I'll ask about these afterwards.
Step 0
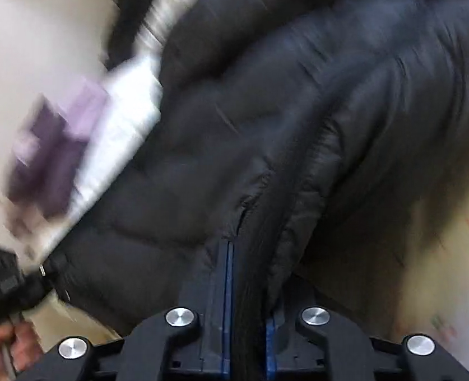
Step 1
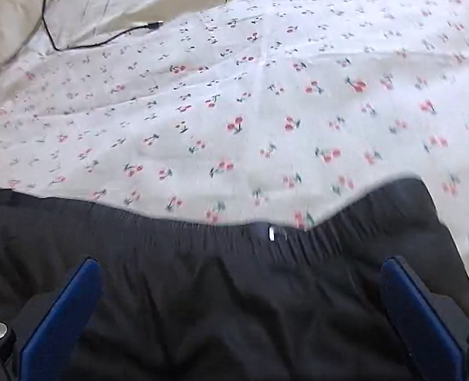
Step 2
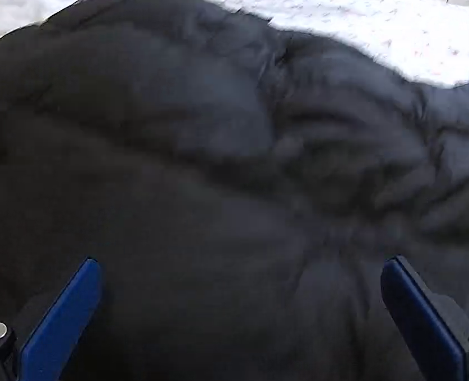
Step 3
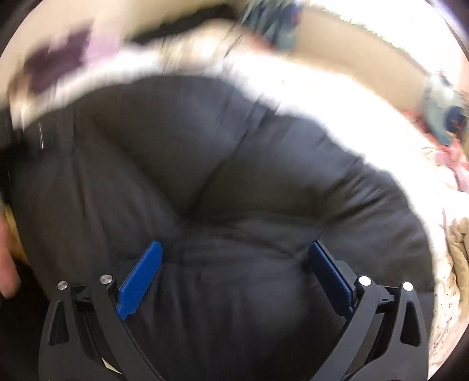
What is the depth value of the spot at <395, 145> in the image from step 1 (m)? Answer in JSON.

{"result_m": 0.234}

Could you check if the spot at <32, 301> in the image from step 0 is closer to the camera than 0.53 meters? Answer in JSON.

{"result": true}

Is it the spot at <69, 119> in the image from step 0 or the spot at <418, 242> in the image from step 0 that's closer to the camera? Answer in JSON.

{"result": "spot at <418, 242> in the image from step 0"}

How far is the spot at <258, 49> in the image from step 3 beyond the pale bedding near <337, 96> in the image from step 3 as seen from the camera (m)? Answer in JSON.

{"result_m": 0.178}

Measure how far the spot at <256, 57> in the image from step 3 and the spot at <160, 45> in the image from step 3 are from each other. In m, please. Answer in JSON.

{"result_m": 0.438}

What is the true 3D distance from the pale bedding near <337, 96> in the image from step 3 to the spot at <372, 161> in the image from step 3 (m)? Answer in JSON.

{"result_m": 0.351}

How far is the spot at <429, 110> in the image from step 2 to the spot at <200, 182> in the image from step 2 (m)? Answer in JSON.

{"result_m": 0.183}

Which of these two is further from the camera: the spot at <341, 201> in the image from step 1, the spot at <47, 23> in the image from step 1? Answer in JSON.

{"result": "spot at <47, 23> in the image from step 1"}

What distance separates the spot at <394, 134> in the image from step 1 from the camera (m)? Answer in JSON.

{"result_m": 0.241}

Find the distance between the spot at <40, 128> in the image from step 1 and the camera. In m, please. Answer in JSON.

{"result_m": 0.384}

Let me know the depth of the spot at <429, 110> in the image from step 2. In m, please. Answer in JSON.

{"result_m": 0.231}

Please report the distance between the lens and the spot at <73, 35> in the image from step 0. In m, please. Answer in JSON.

{"result_m": 1.051}

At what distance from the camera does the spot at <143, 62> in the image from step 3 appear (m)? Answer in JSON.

{"result_m": 0.479}

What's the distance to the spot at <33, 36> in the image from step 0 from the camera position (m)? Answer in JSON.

{"result_m": 0.970}

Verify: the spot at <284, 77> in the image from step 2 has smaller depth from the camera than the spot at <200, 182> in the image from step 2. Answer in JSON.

{"result": false}

